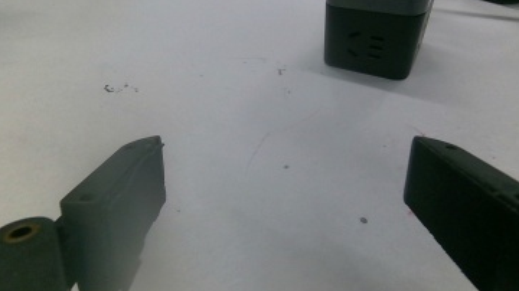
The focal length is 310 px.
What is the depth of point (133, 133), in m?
0.200
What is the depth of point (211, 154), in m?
0.179
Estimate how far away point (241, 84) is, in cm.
22.3
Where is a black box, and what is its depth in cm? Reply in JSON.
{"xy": [382, 19], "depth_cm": 18.2}
